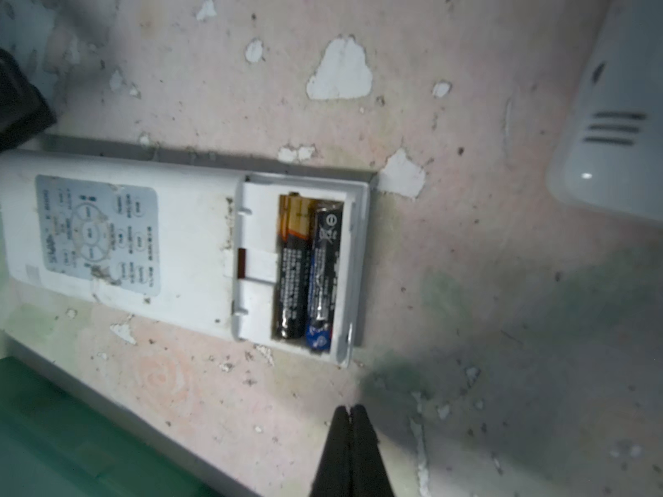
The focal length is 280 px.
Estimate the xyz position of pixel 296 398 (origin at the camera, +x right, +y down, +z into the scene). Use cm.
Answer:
(-1.3, 5.6, 10.9)

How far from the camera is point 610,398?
7.4cm

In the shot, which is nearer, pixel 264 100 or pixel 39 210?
pixel 264 100

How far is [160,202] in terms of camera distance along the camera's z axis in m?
0.101

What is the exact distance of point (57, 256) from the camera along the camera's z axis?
12.4cm

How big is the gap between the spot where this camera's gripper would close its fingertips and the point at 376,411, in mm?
14

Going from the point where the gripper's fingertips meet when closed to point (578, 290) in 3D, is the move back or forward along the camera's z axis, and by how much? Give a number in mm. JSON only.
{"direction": "back", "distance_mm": 18}

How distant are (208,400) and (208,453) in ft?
0.086

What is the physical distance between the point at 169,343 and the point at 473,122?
14.3 cm

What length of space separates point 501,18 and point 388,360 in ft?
0.325

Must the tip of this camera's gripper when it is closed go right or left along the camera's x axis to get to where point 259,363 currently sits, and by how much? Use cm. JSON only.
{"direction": "left", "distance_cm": 3.3}

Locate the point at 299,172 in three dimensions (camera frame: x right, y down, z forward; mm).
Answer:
(-10, -24, 98)

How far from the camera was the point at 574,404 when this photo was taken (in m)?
0.078

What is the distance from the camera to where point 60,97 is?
13.1 cm

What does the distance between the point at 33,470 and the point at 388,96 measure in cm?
20.6

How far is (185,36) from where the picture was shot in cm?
10.7

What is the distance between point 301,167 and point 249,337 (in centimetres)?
5.8

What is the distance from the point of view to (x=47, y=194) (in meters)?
0.121

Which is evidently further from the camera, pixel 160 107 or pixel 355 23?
pixel 160 107

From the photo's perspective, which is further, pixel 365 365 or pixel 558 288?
pixel 365 365

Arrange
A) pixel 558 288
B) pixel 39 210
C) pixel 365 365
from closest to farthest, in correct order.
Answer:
pixel 558 288
pixel 365 365
pixel 39 210

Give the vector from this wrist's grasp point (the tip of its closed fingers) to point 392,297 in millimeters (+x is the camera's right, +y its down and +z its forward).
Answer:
(16, -39, 0)

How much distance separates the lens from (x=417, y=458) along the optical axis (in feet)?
0.314

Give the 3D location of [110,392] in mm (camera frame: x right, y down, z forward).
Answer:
(-112, 69, 146)

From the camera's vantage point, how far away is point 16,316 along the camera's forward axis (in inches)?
6.44

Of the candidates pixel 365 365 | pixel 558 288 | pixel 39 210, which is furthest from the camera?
pixel 39 210

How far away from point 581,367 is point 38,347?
9.79 inches
